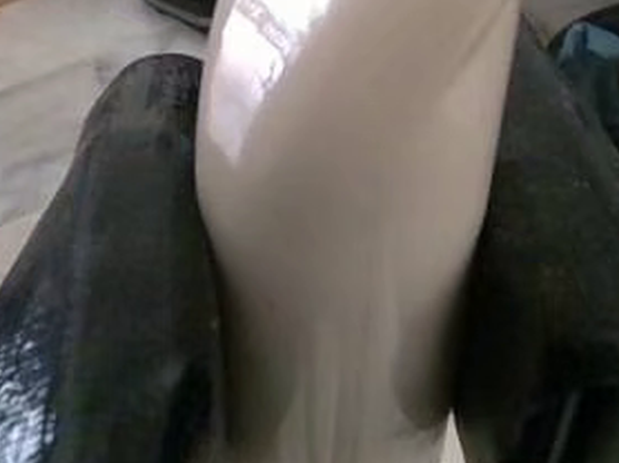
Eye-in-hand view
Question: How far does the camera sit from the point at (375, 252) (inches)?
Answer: 2.5 in

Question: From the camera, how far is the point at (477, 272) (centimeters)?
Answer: 7.0 cm

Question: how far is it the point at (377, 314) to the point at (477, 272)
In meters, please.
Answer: 0.008 m

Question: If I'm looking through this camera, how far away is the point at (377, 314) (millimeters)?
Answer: 67 mm

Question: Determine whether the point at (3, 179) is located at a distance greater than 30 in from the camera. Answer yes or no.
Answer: yes

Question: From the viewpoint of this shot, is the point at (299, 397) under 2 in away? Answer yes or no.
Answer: no

